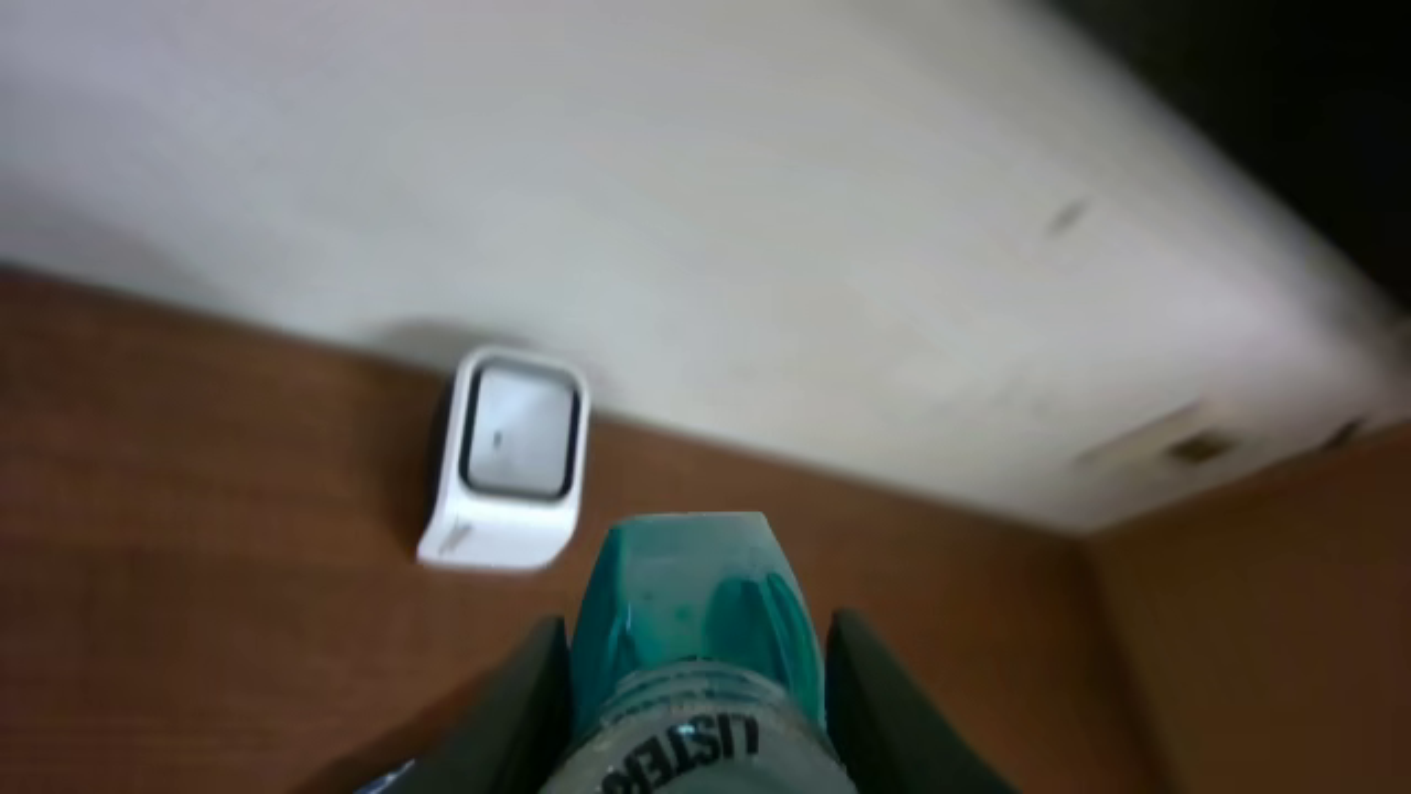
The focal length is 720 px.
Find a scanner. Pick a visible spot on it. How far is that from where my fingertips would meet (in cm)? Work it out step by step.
Where the fingertips would meet: pixel (699, 652), depth ≈ 9.5 cm
Scanner: pixel (508, 453), depth ≈ 43.5 cm
Forward = object depth - fingertip depth = 43.5 - 9.5 = 34.0 cm
Right of the fingertips ≈ -11.9 cm
Down from the fingertips ≈ -0.1 cm
Straight-line distance = √(forward² + right² + down²) = √(34.0² + (-11.9)² + (-0.1)²) = 36.0 cm
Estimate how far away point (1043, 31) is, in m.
0.331
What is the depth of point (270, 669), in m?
0.376
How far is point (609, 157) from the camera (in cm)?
37.1
